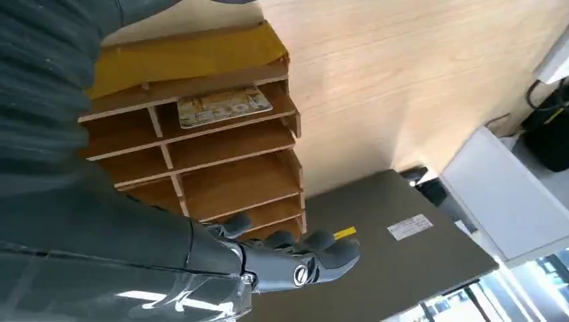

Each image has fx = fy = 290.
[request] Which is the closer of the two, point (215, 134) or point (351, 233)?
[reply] point (215, 134)
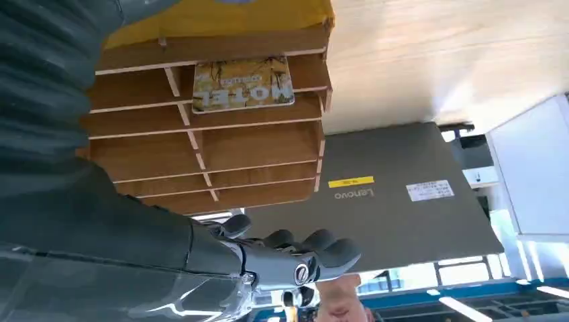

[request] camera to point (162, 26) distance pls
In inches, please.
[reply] 6.7
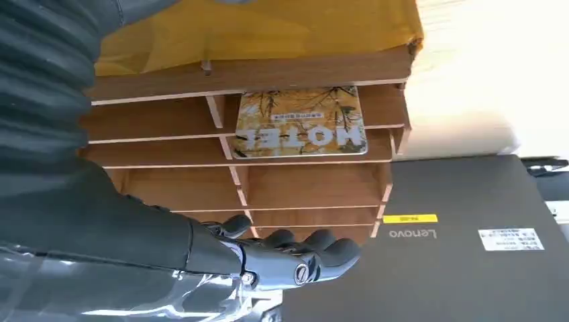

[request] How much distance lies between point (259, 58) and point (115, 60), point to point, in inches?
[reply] 3.0
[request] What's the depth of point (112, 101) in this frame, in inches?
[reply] 5.8
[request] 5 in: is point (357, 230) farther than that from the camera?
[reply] yes
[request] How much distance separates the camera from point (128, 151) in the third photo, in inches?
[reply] 7.6
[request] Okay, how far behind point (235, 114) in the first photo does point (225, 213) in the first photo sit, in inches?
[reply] 3.0
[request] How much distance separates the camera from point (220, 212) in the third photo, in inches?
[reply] 9.3
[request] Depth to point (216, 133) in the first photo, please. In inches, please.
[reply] 9.7
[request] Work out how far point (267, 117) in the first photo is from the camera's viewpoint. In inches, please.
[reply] 8.6
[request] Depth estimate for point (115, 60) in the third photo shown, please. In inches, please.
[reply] 6.0
